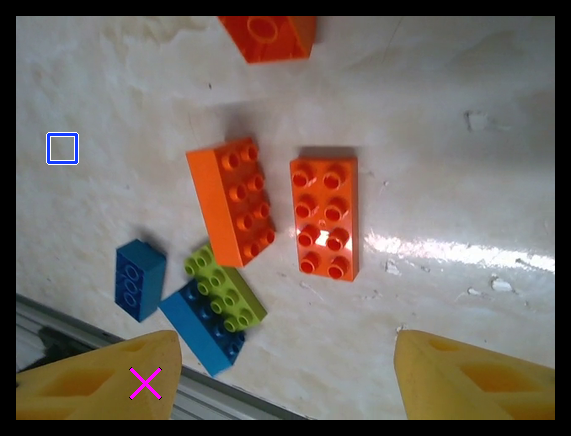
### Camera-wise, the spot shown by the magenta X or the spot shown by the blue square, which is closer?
the spot shown by the magenta X

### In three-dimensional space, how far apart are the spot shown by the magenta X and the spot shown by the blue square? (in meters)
0.269 meters

